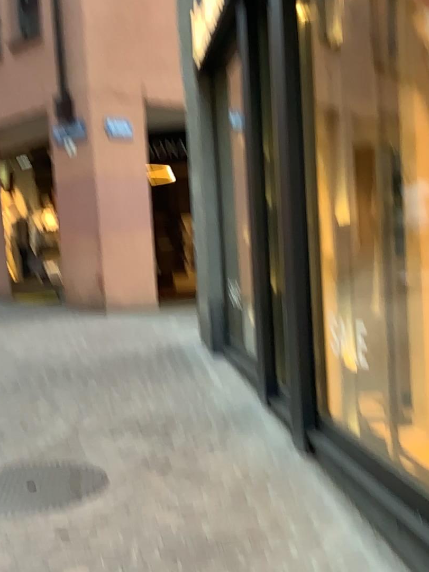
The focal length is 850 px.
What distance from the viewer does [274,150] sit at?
4107 millimetres

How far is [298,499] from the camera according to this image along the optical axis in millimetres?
3452

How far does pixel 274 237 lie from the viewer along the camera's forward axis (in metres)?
4.14

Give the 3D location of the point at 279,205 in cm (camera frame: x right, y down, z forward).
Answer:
(31, -38, 411)

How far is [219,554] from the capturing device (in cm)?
297

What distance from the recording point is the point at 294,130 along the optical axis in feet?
13.4

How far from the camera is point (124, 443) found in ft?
14.6

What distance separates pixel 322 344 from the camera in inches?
162

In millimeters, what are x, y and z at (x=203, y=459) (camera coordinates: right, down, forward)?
(-53, 841, 4068)

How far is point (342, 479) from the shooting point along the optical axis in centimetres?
348

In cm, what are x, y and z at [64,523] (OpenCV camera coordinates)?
(-61, 96, 337)

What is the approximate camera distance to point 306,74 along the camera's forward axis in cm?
407
